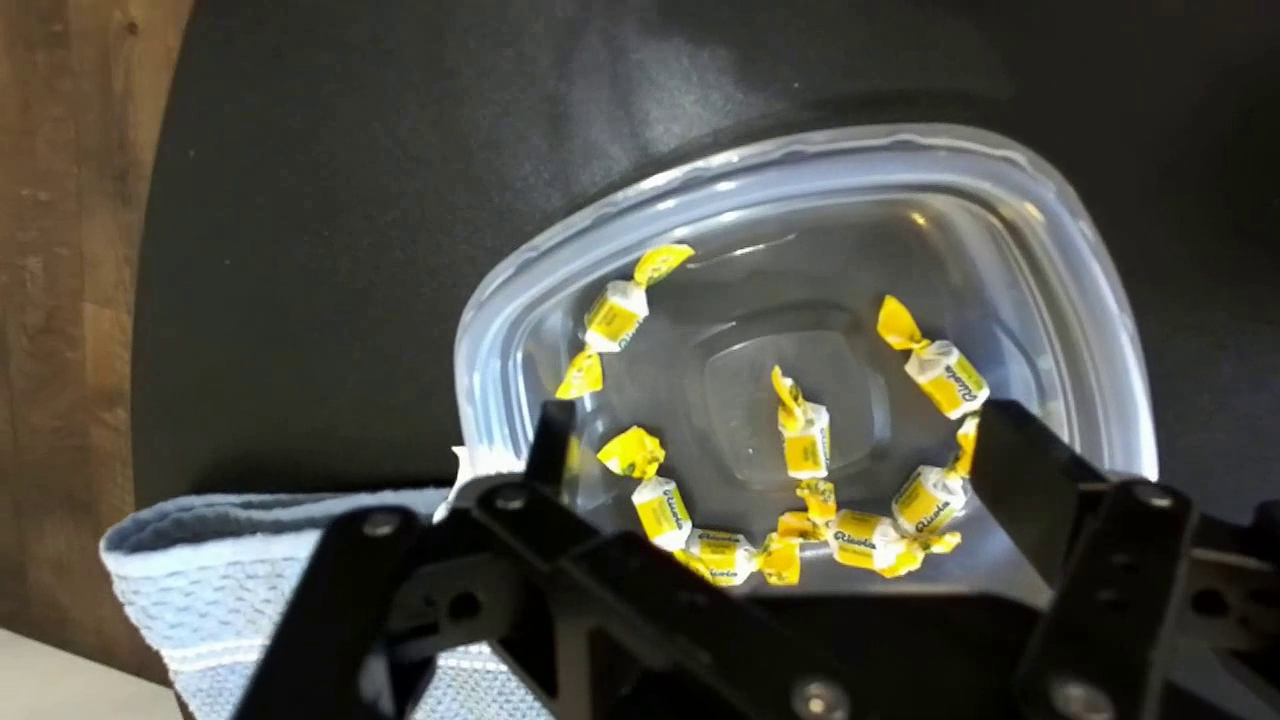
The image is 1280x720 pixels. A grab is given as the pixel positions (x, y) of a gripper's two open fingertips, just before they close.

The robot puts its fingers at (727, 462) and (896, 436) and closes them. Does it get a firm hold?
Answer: Yes

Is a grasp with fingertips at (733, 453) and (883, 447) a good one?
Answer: Yes

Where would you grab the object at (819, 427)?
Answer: [[752, 448], [864, 432]]

